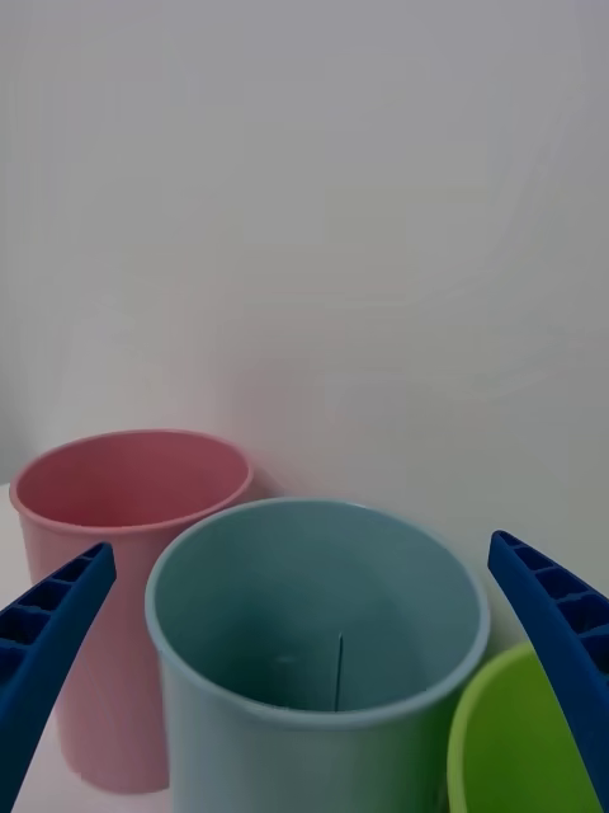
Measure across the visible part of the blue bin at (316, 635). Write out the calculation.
Physical size ≈ 13.6 cm
Opposite edges: (159, 656), (484, 656)
Size in the image = 484 - 159 = 325 px
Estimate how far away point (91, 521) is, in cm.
41.9
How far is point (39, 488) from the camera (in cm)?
36.7
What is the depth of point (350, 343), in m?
0.326
